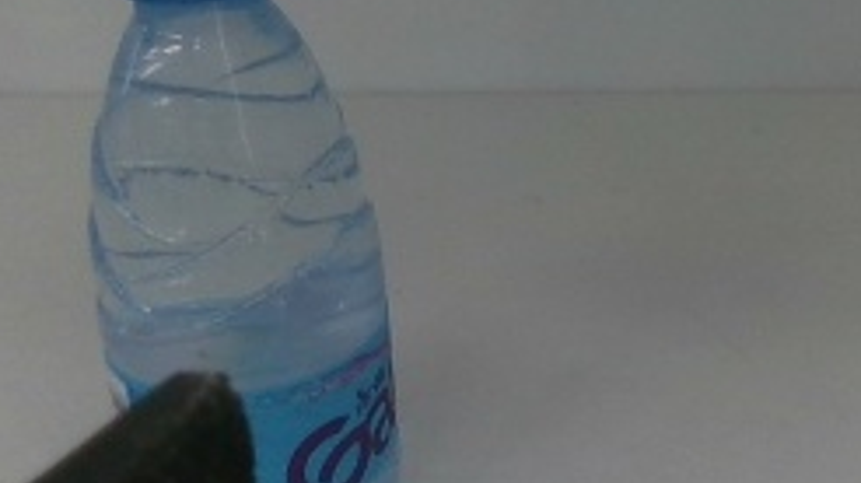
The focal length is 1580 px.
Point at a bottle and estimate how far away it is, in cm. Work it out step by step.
Pixel: (232, 225)
Opposite edges: (92, 258), (377, 225)
Size in the image = √((377 - 92)² + (258 - 225)²) = 287 px
True size ≈ 6.4 cm
Distance = focal length · true size / size in the image = 1580 · 6.4 / 287 = 35.2 cm
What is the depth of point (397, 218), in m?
0.556
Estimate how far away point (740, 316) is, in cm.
49.4
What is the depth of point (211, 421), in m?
0.108
